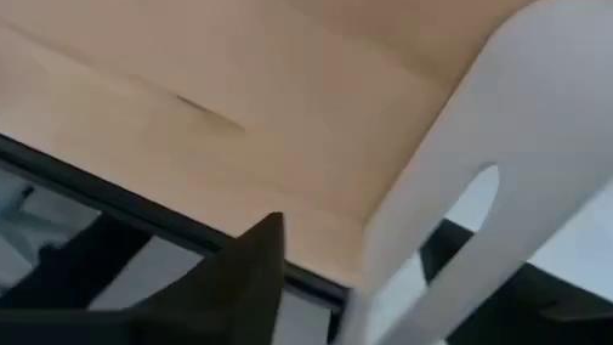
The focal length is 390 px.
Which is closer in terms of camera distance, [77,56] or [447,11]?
[447,11]

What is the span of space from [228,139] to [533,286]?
0.11 m

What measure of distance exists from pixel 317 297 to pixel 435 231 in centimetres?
11.2

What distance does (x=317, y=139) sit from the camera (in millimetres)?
143

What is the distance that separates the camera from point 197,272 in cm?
7.1

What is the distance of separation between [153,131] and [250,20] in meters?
0.06

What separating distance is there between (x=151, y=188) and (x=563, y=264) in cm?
17.7

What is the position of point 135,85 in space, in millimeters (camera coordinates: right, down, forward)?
(-62, -32, 144)

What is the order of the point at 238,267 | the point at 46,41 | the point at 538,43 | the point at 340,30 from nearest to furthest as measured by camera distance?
the point at 238,267 < the point at 538,43 < the point at 340,30 < the point at 46,41

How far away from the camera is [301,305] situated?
19.7cm

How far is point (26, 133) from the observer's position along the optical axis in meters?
0.17

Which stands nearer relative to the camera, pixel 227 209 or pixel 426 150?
pixel 426 150

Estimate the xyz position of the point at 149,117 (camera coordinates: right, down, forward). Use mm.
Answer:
(-60, -21, 151)

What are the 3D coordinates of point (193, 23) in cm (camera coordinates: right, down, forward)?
(-3.6, -4.8, 12.6)

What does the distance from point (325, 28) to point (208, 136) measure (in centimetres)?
6.2

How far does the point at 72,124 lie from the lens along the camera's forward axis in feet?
0.52

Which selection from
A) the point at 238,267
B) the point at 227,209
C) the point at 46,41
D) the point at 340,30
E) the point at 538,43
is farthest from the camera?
the point at 227,209

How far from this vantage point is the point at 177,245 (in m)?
0.19

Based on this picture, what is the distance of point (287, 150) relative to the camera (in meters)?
0.15

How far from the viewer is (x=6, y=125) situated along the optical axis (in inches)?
6.55

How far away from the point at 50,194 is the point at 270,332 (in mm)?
153

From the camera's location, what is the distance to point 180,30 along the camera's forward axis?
0.13 meters

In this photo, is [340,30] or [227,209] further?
[227,209]
